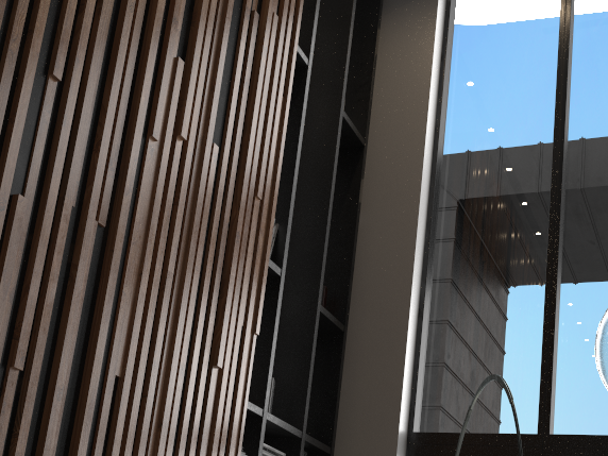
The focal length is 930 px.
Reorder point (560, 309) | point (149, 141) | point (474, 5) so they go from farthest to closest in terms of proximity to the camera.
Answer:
point (474, 5)
point (560, 309)
point (149, 141)

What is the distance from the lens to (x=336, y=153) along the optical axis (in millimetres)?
6131

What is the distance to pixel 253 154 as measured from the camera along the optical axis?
4.73 m

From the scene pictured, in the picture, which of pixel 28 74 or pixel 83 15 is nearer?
pixel 28 74

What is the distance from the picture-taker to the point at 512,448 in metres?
5.46

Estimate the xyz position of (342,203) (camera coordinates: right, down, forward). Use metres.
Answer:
(0.27, -0.16, 6.48)

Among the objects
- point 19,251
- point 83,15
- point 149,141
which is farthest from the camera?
point 149,141

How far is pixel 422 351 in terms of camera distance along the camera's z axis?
6031mm

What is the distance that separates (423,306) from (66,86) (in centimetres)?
326

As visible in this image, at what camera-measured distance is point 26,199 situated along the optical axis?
320 centimetres

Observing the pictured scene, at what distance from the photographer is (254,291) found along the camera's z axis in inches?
182

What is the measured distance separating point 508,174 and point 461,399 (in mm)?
1577

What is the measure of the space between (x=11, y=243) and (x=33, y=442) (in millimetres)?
674

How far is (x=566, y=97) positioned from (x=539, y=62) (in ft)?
1.45

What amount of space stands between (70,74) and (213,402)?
5.08ft

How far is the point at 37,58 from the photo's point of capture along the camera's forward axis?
334 cm

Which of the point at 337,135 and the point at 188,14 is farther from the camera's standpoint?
the point at 337,135

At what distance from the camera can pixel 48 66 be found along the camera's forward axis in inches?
135

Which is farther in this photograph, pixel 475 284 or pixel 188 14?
pixel 475 284

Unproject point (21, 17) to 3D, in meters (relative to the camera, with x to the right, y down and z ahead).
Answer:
(-0.94, -0.69, 3.30)

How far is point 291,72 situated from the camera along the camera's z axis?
5199mm

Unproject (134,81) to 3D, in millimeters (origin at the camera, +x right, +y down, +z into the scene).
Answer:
(-677, -572, 3901)

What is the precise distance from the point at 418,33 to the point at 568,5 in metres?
1.02
